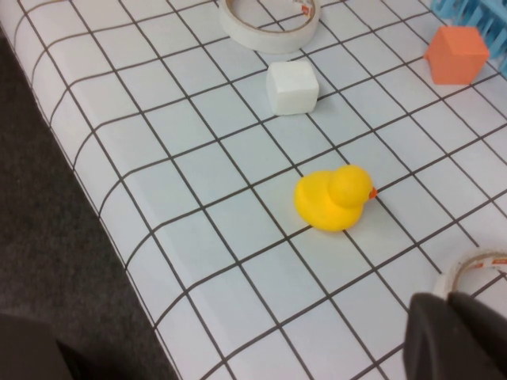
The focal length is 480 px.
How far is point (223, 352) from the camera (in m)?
0.29
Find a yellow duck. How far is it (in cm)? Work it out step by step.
Location: (333, 199)
Opposite edges: (296, 208), (373, 191)
Size in the image = √((373 - 296)² + (208 - 191)²) = 79 px
Actual size ≈ 5.5 cm
Depth = focal length · actual size / size in the image = 480 · 5.5 / 79 = 33.4 cm
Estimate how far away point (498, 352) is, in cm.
8.6
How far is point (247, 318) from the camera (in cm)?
30.5
